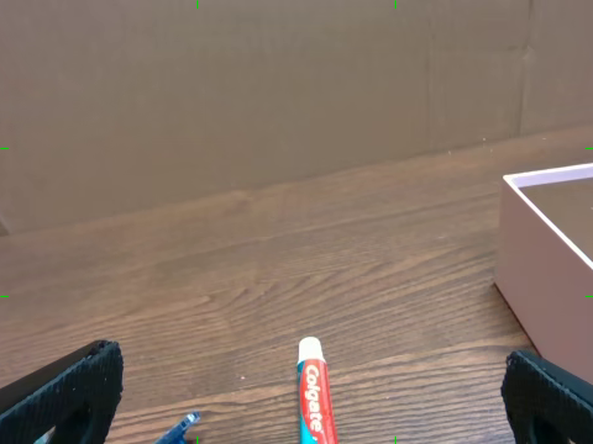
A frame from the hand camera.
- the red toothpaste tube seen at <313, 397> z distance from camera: 0.258m
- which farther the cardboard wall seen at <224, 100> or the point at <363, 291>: The cardboard wall seen at <224, 100>
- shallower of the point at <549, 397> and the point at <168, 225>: The point at <549, 397>
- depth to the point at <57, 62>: 0.508m
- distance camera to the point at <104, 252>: 0.524m
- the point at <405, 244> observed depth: 0.419m
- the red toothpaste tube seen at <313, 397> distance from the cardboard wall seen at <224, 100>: 0.415m
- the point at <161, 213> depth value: 0.596m
